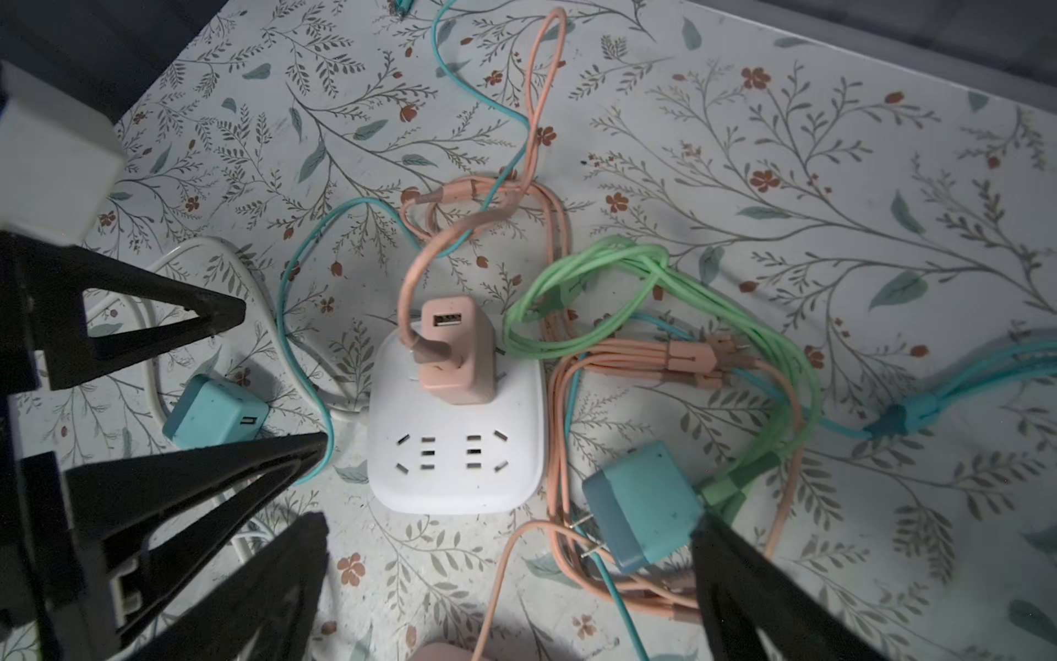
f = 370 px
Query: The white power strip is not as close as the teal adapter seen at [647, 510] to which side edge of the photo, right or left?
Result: right
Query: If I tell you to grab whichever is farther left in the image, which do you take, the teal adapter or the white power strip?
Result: the white power strip
